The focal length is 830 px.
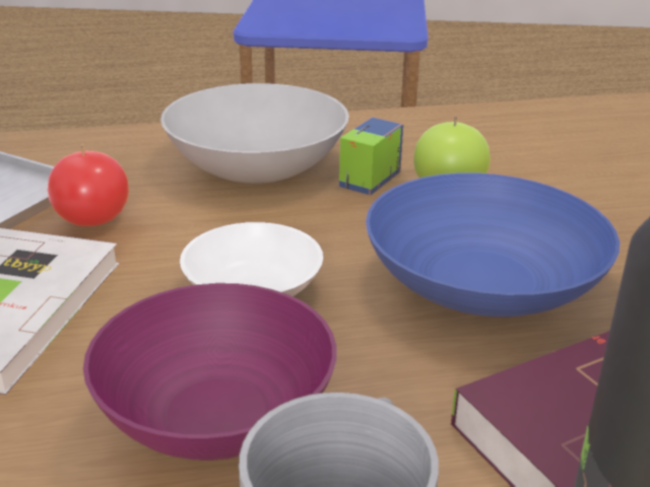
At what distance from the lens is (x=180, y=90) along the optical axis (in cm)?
285.4

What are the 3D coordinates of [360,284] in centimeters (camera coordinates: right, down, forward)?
(2.9, 3.4, 67.5)

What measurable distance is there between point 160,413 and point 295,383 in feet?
0.289

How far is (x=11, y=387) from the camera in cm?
55.9

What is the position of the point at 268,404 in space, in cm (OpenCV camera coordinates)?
(-3.7, 10.5, 54.1)

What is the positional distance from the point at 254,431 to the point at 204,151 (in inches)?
17.81

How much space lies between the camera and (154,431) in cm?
45.0

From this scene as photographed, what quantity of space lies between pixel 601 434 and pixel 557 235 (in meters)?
0.438

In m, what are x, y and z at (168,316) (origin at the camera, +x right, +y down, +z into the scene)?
(-0.108, 0.050, 0.569)

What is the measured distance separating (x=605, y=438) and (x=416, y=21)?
1767 millimetres

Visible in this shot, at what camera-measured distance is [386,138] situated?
80.8 centimetres

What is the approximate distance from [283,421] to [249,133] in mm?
579

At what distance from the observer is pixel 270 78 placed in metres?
2.290

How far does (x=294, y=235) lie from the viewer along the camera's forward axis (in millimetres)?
690

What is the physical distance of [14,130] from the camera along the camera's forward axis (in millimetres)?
2533

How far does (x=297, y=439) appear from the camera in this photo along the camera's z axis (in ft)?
1.279

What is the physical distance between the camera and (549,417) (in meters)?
0.495
